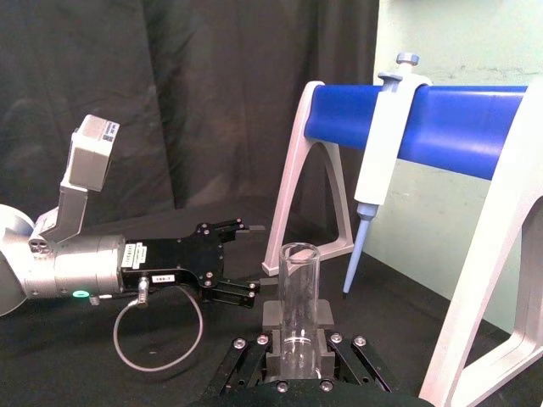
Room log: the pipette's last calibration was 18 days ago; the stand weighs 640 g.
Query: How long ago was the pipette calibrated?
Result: The pipette was last calibrated 18 days ago.
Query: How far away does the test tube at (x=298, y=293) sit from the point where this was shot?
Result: 140 mm.
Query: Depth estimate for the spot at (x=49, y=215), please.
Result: 284 mm.
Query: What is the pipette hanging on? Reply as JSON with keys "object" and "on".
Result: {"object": "pipette", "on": "blue bar of the stand"}
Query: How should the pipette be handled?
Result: Hold it by its white body and keep the narrow tip from touching anything.
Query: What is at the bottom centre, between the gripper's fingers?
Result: A clear, empty-looking tube
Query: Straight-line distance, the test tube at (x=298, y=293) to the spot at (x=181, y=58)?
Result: 665 mm.
